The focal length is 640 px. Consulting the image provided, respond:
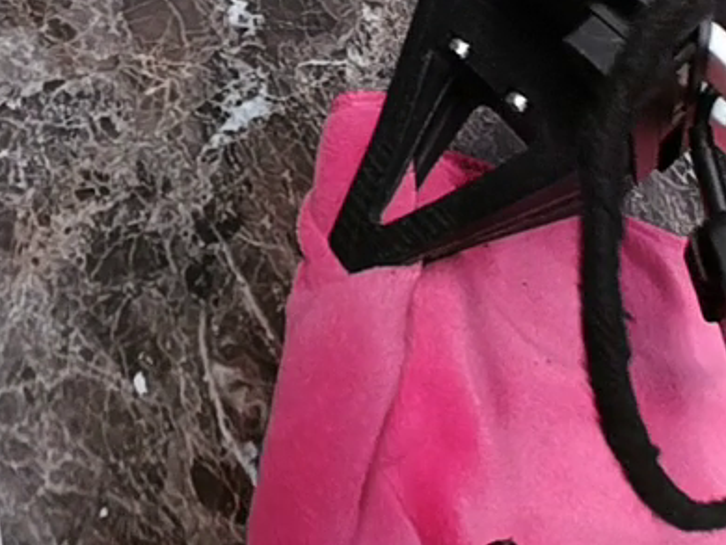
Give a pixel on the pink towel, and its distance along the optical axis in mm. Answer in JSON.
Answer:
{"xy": [531, 413], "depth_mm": 180}

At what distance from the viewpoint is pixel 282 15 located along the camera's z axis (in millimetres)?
214

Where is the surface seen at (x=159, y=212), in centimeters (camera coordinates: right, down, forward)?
(-5.7, -1.6, 17.0)

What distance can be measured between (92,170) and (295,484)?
0.330 ft

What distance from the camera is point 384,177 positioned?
16.5cm

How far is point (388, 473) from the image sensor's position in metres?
0.158

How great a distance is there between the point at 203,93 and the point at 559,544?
173mm

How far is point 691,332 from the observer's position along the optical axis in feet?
0.747

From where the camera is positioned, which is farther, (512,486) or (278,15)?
(278,15)

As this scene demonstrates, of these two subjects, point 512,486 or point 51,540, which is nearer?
point 51,540

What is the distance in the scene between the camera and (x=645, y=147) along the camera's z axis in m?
0.133

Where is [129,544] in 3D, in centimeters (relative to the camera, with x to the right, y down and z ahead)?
(-5.6, 6.6, 13.7)

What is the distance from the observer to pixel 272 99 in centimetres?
20.0

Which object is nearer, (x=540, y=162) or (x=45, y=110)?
(x=540, y=162)

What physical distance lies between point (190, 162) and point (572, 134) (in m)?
0.107

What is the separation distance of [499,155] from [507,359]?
3.45 inches

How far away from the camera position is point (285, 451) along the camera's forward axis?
146 mm

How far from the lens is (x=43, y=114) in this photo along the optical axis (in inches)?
6.47
